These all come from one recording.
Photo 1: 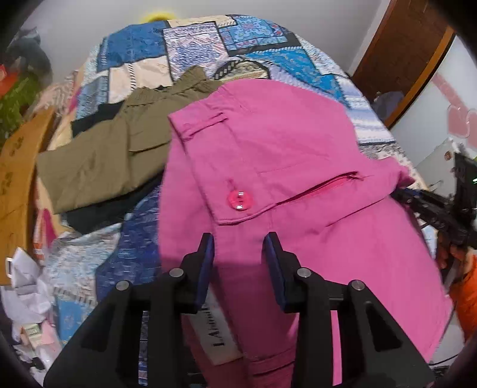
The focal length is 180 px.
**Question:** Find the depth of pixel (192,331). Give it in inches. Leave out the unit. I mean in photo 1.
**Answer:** 3.2

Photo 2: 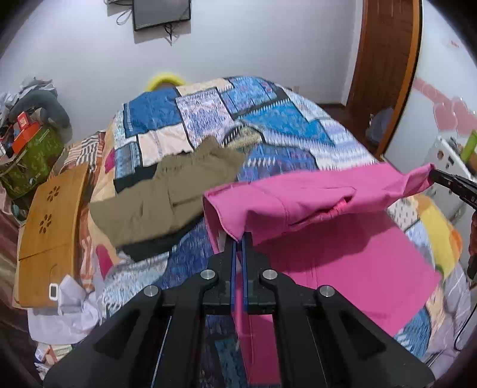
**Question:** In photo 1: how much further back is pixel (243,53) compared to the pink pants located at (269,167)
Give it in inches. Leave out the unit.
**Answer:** 10.7

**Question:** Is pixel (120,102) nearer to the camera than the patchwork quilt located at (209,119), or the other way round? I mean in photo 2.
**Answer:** patchwork quilt located at (209,119)

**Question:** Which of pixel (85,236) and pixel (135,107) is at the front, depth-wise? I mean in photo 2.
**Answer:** pixel (85,236)

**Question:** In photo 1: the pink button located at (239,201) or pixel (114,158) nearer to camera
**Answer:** pink button located at (239,201)

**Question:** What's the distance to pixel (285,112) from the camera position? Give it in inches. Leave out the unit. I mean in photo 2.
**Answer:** 23.0

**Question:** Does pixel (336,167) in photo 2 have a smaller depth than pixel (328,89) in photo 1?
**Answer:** No

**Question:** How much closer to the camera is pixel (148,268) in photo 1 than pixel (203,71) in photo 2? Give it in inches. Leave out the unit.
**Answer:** 42.2

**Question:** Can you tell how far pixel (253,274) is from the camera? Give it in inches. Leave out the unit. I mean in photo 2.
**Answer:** 3.3

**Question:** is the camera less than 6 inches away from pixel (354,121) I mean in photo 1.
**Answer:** No

